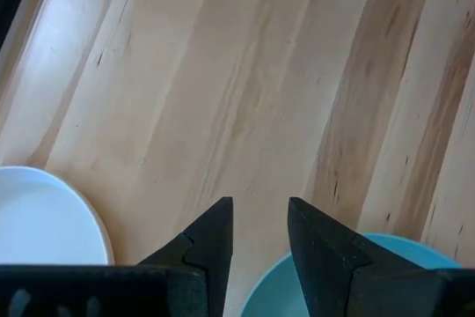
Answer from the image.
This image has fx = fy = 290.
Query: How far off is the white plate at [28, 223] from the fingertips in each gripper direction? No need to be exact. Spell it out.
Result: left: eight inches, then down: three inches, then forward: five inches
